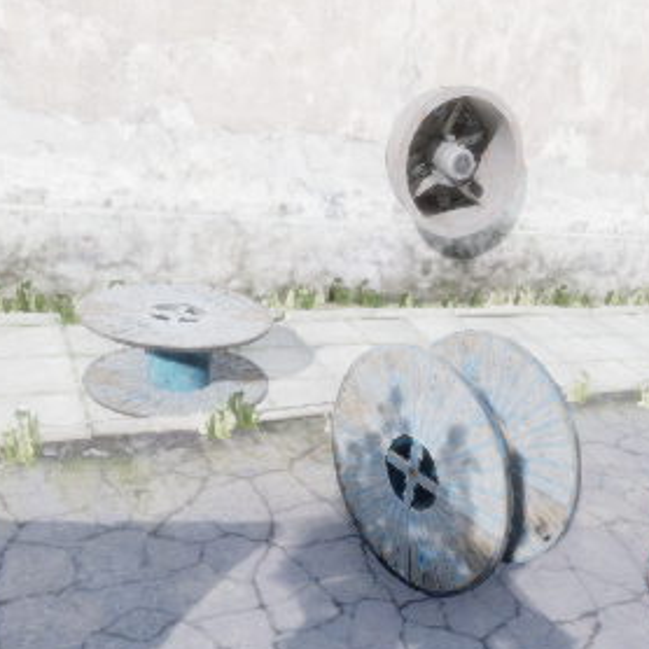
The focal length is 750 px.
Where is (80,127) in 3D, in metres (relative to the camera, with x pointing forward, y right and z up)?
(10.72, -2.93, 2.34)

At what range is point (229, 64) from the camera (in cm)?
1102

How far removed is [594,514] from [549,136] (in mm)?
7732

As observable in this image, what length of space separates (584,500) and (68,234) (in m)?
7.64

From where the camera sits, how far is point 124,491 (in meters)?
7.19

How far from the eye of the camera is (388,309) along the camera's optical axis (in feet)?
40.7

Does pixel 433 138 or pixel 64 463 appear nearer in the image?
pixel 64 463

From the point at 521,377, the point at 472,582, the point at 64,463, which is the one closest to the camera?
the point at 472,582

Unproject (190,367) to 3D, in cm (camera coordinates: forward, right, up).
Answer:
(906, -147, -57)

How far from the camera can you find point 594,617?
583 centimetres

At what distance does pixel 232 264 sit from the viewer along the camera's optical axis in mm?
11983

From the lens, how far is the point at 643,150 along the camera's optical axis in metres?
13.8

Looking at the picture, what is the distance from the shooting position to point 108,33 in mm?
10468

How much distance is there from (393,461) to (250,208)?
652 centimetres

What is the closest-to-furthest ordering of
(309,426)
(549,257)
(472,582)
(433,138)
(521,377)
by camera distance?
(472,582), (521,377), (309,426), (433,138), (549,257)

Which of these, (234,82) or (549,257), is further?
(549,257)

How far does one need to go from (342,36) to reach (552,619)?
8609 mm

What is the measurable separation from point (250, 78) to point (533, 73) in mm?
4583

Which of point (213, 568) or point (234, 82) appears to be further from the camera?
point (234, 82)

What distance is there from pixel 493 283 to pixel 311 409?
6129 mm

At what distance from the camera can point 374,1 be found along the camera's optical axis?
1135 centimetres

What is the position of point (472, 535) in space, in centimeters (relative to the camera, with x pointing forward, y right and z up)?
(537, 112, -160)

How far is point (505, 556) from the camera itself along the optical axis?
20.4ft
